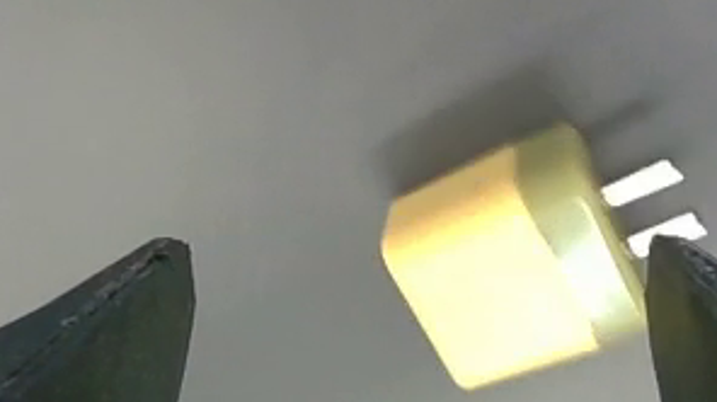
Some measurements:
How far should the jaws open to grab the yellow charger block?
Close to 43 millimeters.
